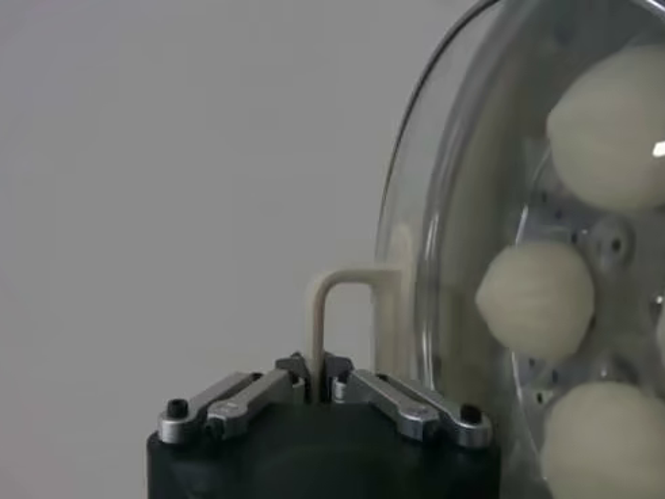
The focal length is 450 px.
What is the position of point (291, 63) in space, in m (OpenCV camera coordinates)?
(-0.050, -0.225, 0.536)

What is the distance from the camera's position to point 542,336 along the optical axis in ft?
0.85

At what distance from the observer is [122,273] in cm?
52.3

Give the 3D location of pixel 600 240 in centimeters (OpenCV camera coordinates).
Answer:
(15.3, -0.5, 26.8)

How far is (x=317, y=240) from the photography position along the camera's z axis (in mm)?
545

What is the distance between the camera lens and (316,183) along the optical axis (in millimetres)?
545

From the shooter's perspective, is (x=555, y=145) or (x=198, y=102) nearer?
(x=555, y=145)

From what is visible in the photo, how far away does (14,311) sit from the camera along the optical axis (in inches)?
20.15

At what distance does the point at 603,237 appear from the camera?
0.27m

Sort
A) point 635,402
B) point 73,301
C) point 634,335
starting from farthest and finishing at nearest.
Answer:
1. point 73,301
2. point 634,335
3. point 635,402

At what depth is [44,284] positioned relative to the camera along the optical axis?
0.52m

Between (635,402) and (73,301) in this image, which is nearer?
(635,402)

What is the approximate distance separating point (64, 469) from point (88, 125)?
16.58 inches

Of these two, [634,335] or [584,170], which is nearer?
[584,170]

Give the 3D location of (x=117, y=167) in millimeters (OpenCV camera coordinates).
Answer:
(-263, -100, 522)

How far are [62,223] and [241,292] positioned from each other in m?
0.23

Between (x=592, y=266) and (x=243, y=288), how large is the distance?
1.219ft

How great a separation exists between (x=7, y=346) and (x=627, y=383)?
61.6 cm

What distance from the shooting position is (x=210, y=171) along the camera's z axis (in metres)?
0.53

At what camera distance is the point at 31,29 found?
511 mm

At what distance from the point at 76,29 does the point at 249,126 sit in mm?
244

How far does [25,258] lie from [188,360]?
0.780 ft

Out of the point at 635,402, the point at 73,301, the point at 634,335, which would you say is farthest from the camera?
the point at 73,301
